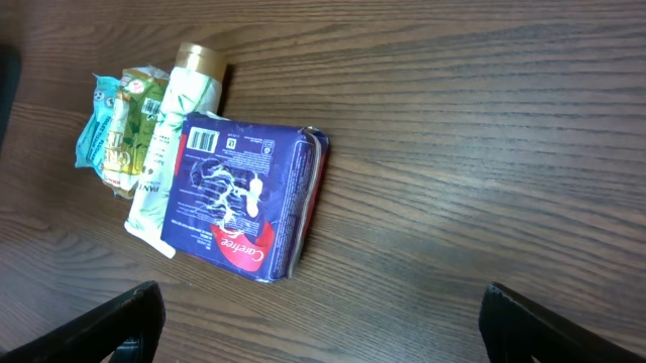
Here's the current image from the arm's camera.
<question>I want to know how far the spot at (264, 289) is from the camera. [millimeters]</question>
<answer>310</answer>
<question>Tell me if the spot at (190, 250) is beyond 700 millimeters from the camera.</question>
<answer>no</answer>
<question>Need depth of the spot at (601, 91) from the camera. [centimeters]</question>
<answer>22.1</answer>
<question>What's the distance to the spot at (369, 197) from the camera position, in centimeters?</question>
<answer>27.7</answer>
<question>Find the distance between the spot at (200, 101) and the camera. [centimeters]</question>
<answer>31.5</answer>
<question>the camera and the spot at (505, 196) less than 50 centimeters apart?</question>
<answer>yes</answer>
